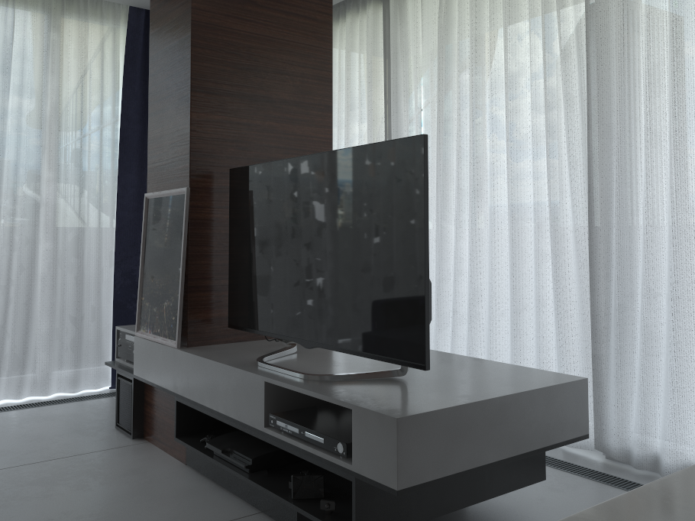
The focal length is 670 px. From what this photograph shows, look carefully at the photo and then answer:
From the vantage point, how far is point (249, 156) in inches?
124

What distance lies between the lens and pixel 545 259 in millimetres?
3308

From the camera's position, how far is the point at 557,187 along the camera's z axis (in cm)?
321

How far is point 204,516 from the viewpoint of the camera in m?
2.46

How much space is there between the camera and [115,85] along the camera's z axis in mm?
4378

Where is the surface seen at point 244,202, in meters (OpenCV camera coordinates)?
(-0.44, -0.25, 2.87)

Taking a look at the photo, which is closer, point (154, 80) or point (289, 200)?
point (289, 200)

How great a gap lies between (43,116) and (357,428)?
319 centimetres

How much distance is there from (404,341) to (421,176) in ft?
1.66

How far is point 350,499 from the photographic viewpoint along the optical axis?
7.44ft

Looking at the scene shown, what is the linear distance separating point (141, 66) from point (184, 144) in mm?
1847

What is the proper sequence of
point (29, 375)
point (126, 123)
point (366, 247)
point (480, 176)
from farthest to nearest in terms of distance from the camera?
point (126, 123) → point (29, 375) → point (480, 176) → point (366, 247)

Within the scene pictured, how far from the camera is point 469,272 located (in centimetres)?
363

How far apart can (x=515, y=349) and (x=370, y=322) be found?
1433 millimetres

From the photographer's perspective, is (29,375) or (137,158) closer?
(29,375)

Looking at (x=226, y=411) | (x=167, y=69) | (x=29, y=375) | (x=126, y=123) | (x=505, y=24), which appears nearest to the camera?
(x=226, y=411)

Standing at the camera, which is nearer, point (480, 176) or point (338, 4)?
point (480, 176)

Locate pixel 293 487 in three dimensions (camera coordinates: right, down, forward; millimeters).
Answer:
(-176, 736, 2266)

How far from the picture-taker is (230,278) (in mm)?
2980

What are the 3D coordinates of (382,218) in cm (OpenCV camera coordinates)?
(11, -13, 216)

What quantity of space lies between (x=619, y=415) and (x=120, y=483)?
210 cm

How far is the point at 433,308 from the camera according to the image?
3.93 metres

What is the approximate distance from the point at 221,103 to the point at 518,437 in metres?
1.91
